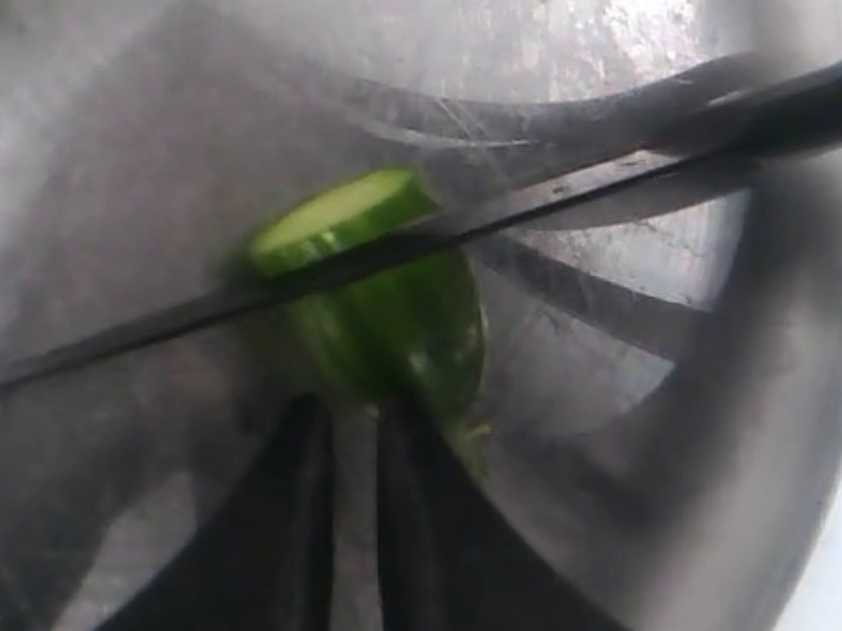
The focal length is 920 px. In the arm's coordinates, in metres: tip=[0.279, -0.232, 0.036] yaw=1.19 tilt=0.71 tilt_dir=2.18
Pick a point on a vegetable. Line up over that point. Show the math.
Vegetable: pixel (395, 318)
Spot straight below the gripper: (340, 463)
Error right in the image ≈ 0.002 m
Error up in the image ≈ 0.019 m
Image right, in the arm's axes = (cos(yaw), sin(yaw)) = (cos(1.19), sin(1.19)) = (0.372, 0.928)
Image up, in the arm's axes = (-sin(yaw), cos(yaw)) = (-0.928, 0.372)
Move = error right × image right + error up × image up = 0.002 × (0.372, 0.928) + 0.019 × (-0.928, 0.372) = (-0.017, 0.009) m
New position = tip + move = (0.279, -0.232) + (-0.017, 0.009) = (0.262, -0.223) m
Distance to move = √((-0.017)² + 0.009²) = 0.019 m
Already lined up (within 0.02 m)? 0.019 < 0.02, so yes
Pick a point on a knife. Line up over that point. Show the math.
Knife: pixel (311, 280)
Spot straight below the gripper: (340, 463)
Error right in the image ≈ -0.008 m
Error up in the image ≈ 0.024 m
Image right, in the arm's axes = (cos(yaw), sin(yaw)) = (cos(1.19), sin(1.19)) = (0.372, 0.928)
Image up, in the arm's axes = (-sin(yaw), cos(yaw)) = (-0.928, 0.372)
Move = error right × image right + error up × image up = -0.008 × (0.372, 0.928) + 0.024 × (-0.928, 0.372) = (-0.025, 0.002) m
New position = tip + move = (0.279, -0.232) + (-0.025, 0.002) = (0.254, -0.230) m
Distance to move = √((-0.025)² + 0.002²) = 0.025 m
Already lined up (within 0.02 m)? 0.025 ≥ 0.02, so no
